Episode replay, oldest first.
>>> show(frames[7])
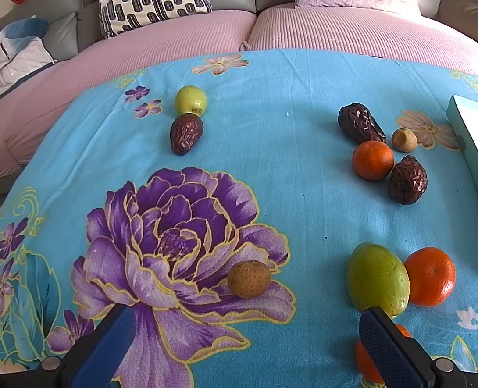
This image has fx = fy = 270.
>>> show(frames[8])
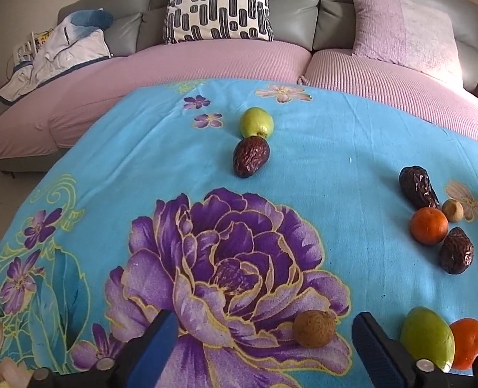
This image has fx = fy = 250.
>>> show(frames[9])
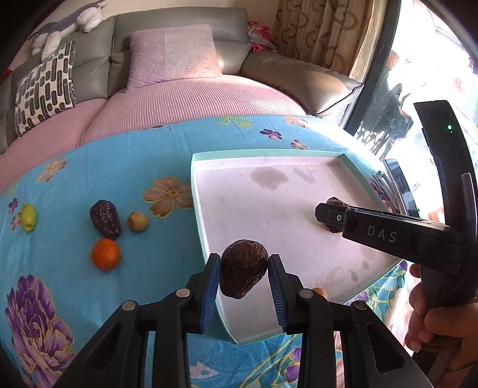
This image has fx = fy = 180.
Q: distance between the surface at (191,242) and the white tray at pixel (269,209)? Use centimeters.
11

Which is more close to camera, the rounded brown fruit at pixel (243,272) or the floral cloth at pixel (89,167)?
rounded brown fruit

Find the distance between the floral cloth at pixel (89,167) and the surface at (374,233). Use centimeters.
39

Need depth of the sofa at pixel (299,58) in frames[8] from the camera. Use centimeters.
70

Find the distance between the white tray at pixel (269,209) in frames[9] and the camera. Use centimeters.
24

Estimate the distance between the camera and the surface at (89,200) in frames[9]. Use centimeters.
20

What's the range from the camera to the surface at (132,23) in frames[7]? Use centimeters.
72

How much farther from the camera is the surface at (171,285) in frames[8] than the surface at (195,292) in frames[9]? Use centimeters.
9

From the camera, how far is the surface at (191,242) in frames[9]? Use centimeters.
20

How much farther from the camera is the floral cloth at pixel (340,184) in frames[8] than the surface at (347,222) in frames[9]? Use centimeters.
13

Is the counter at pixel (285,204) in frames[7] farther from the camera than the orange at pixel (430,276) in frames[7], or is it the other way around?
counter

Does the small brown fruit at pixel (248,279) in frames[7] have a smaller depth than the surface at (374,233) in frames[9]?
no

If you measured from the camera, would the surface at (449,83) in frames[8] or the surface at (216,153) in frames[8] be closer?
surface at (216,153) in frames[8]

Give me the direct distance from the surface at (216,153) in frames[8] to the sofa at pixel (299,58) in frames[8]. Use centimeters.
62

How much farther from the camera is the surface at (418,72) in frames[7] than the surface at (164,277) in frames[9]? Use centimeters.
17

